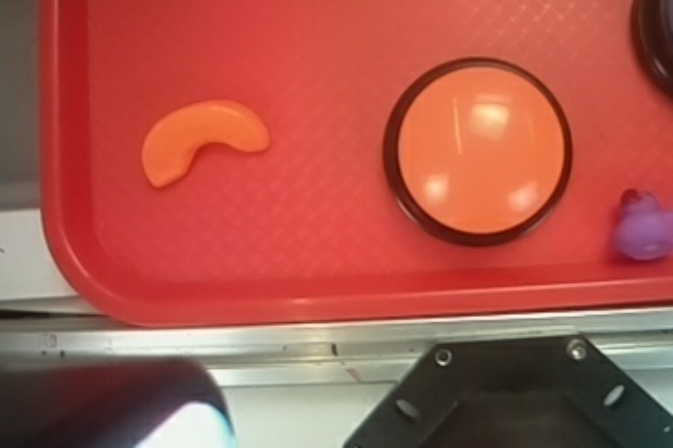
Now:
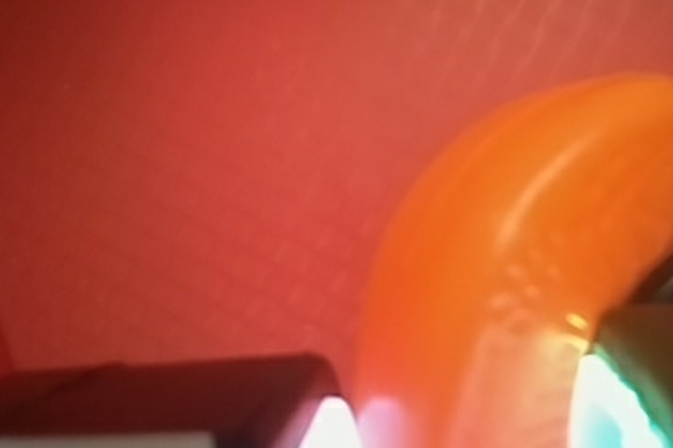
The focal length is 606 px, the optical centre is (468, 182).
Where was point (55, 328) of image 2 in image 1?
[128, 21]
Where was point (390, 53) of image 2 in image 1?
out of view
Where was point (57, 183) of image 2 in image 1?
out of view
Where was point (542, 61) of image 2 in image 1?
out of view
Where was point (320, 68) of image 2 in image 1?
out of view
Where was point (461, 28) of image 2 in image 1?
out of view
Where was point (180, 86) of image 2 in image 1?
out of view
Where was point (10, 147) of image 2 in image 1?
out of view
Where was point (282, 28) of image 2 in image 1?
out of view
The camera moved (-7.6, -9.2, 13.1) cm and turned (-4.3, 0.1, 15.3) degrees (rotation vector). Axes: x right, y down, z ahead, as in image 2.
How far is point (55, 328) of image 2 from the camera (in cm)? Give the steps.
Same point in image 1: (128, 21)
Lens distortion: too large to triangulate
Depth ≈ 15.3 cm
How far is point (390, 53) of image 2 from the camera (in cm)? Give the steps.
Same point in image 1: out of view, so can't triangulate
Depth ≈ 15.4 cm
